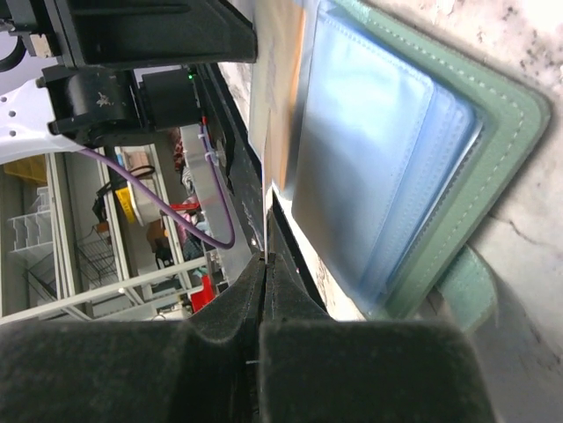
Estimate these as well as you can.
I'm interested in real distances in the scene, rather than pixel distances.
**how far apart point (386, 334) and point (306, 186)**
I'd say 132 mm.

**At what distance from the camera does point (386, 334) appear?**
The depth is 33 mm.

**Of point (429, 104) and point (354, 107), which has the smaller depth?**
Point (429, 104), it seems.

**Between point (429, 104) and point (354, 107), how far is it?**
My estimate is 31 mm.

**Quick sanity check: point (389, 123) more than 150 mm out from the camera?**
No

